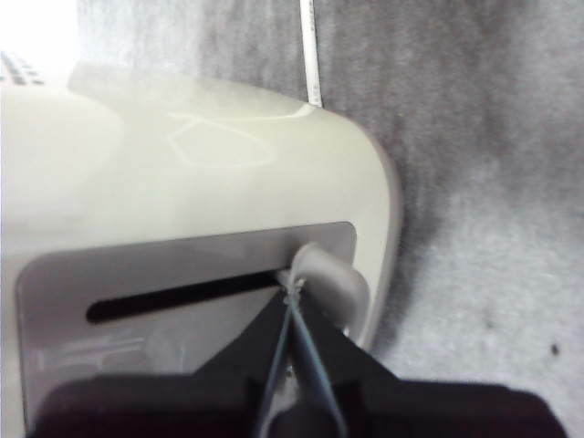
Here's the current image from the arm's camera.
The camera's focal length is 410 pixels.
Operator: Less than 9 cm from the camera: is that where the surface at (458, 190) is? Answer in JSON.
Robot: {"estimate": false}
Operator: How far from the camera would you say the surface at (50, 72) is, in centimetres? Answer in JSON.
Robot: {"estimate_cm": 14.9}
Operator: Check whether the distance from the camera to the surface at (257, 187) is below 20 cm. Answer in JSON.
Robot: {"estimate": true}
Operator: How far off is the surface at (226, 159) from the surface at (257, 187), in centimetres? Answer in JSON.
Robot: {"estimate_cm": 1.3}
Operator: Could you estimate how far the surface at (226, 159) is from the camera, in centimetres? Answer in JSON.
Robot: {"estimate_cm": 12.9}
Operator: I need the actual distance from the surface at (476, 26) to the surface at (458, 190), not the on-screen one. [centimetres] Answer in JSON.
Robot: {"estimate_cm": 6.4}
